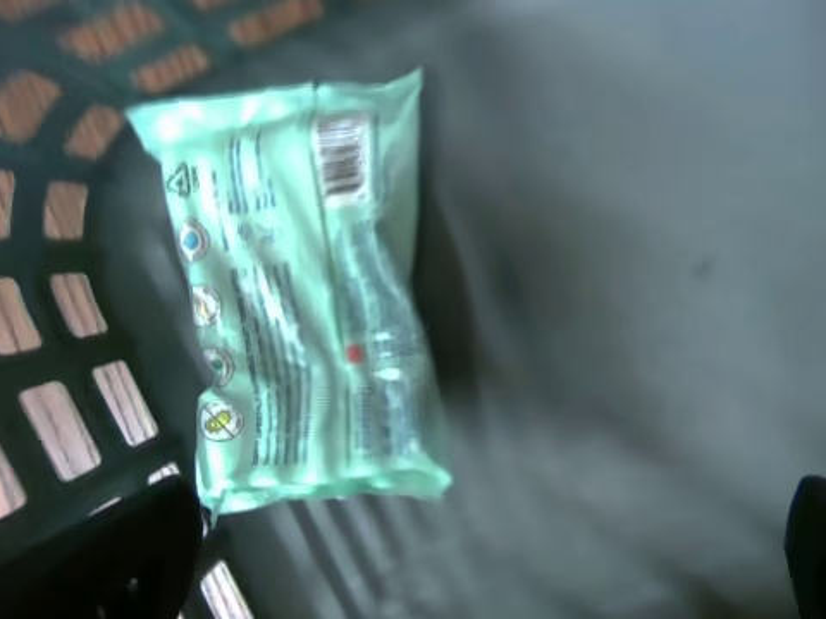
Which way should the wrist camera pan, left or right, to bring the green printed packet seen at (x=288, y=160) to the middle of the image?
Answer:
left
Would at least one of these be false in the camera view: 'the barcode is right of the gripper', 'the gripper is left of the barcode'?
Answer:
yes
